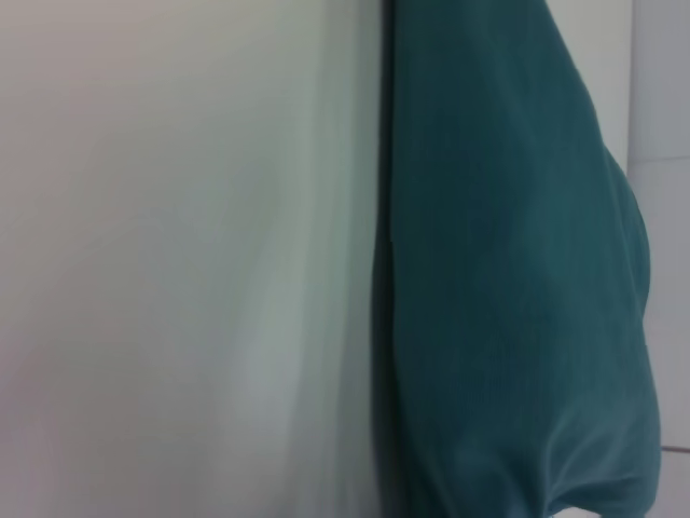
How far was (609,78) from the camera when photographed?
28.37 inches

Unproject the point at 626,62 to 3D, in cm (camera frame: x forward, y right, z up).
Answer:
(88.2, 38.4, 26.7)

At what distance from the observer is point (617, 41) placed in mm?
786

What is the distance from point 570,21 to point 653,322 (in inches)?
16.44

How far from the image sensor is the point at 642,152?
86.9cm

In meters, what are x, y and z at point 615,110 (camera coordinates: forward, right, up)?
(0.763, 0.319, 0.176)

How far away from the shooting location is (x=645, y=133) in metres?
0.876

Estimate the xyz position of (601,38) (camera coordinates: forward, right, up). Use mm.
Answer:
(664, 264, 225)

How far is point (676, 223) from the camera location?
0.812m

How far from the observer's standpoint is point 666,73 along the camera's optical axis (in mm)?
891

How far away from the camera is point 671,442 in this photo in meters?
0.714

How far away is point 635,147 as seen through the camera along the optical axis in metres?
0.877

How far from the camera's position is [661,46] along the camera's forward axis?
2.988ft
